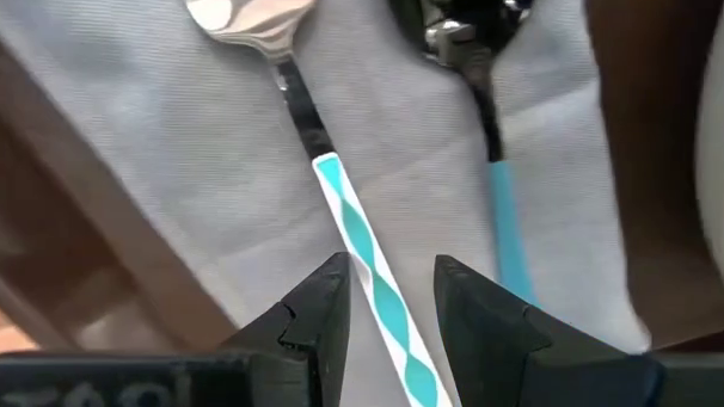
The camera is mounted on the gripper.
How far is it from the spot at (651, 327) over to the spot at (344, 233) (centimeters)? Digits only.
12.8
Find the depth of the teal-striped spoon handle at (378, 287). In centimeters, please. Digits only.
11.8
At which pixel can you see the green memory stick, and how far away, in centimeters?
not in the image
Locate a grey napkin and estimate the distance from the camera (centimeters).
(157, 131), 9.5 centimetres
